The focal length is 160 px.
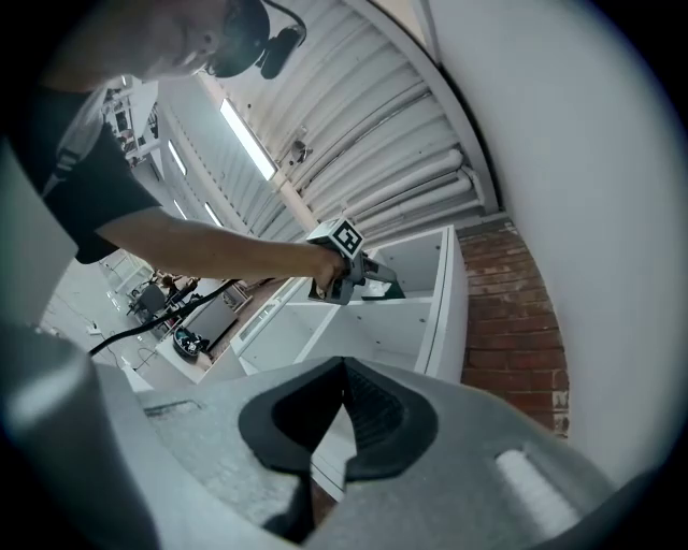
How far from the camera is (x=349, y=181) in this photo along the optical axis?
5.329 ft

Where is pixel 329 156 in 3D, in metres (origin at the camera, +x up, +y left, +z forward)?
(1.262, 0.166, 1.524)

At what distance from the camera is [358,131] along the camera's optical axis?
121.6 cm

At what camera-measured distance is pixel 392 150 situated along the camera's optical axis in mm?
1218

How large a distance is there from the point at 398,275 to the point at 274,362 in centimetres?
71.5

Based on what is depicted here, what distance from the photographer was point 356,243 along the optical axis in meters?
0.301

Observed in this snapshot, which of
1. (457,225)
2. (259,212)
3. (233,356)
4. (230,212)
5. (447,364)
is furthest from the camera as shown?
(230,212)

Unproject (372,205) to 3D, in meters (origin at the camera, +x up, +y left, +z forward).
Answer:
(0.547, -0.222, 1.245)

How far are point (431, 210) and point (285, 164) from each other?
1868 millimetres

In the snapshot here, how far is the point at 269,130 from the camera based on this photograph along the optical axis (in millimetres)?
1549

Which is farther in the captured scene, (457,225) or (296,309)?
(457,225)

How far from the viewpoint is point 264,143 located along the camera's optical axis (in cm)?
171.2

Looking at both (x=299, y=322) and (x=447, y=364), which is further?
(x=299, y=322)

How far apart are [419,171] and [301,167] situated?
1.485 metres

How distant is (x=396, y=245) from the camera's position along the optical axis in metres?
0.612

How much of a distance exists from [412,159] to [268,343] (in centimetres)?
170.2

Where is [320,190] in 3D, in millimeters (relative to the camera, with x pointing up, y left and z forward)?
(1028, 298, 1876)

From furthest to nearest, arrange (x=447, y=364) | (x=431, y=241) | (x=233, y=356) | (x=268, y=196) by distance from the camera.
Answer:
(x=268, y=196)
(x=233, y=356)
(x=431, y=241)
(x=447, y=364)

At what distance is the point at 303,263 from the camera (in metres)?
0.265

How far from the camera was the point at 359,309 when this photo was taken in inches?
17.42

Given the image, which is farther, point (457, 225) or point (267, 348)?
point (457, 225)

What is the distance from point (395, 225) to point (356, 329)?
105.5 cm

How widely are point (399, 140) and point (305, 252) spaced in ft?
4.951
